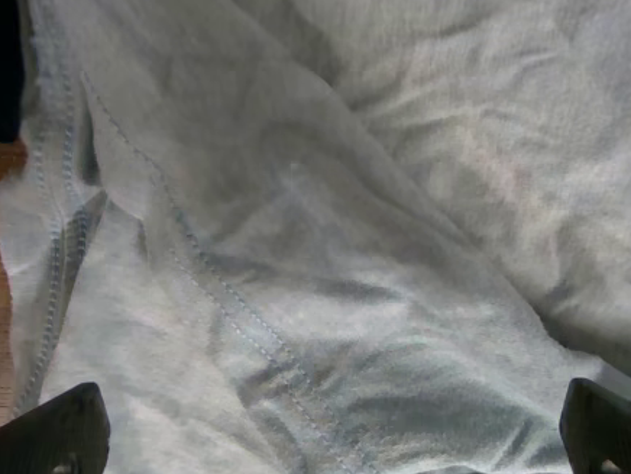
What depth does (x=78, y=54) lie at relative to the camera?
11.3 cm

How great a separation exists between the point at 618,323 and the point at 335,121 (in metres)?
0.103

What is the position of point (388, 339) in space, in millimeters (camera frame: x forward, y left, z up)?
(132, -21, -29)

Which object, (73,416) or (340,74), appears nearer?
(73,416)

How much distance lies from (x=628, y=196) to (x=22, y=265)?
6.60 inches

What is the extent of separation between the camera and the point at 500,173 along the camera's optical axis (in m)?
0.125

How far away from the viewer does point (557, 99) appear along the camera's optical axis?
0.124 meters

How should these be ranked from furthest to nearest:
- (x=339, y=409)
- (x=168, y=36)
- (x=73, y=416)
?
(x=339, y=409) → (x=168, y=36) → (x=73, y=416)

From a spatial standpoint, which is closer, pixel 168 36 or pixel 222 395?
pixel 168 36

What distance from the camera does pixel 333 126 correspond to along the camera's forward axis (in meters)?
0.122

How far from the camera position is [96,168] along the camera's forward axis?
12.4cm

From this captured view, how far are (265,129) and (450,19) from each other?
56 millimetres

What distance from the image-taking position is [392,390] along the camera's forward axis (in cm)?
13.9

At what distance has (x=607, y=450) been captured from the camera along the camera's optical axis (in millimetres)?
78

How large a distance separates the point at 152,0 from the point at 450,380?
12.8cm

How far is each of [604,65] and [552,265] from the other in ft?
0.183

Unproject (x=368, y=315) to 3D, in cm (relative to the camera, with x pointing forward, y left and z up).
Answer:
(12.8, -1.4, -2.1)

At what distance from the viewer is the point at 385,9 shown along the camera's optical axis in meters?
0.121

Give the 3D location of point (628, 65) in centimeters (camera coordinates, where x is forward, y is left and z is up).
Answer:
(12.2, -8.4, 4.6)

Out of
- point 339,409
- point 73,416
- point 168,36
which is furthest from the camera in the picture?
point 339,409

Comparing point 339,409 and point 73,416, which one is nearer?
point 73,416

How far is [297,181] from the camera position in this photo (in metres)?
0.121

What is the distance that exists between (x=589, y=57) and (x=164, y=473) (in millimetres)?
173
